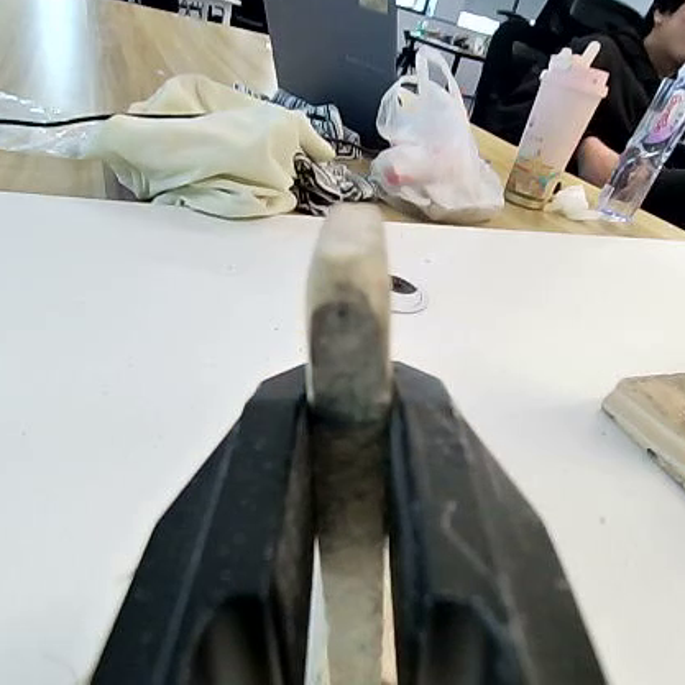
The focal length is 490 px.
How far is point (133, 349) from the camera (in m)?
0.254
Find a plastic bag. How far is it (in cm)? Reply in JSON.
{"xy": [432, 174], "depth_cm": 56.1}
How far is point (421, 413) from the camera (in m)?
0.073
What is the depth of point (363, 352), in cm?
7.1
